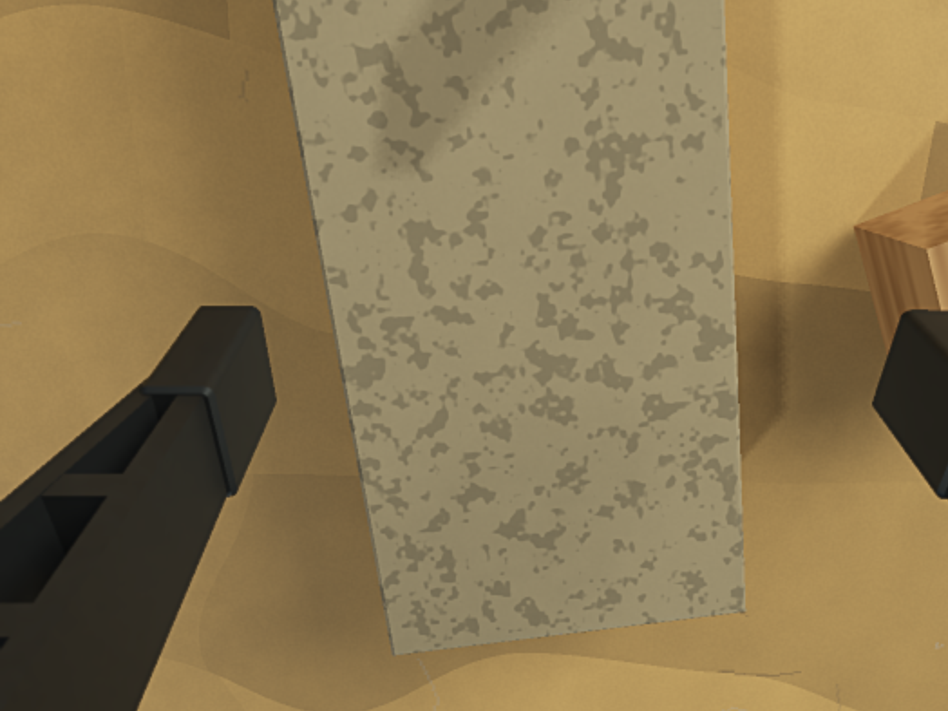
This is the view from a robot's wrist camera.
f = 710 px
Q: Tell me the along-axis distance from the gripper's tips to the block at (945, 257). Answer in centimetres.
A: About 4.4 cm.
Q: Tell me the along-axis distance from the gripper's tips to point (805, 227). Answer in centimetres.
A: About 7.0 cm.
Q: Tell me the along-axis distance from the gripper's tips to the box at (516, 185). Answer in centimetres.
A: About 3.7 cm.
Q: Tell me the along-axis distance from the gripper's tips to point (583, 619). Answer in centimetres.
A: About 1.6 cm.
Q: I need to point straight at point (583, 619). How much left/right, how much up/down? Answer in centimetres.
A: Right 0.6 cm, down 7.3 cm.
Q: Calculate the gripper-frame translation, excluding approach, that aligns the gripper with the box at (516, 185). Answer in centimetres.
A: Left 0.7 cm, up 0.8 cm.
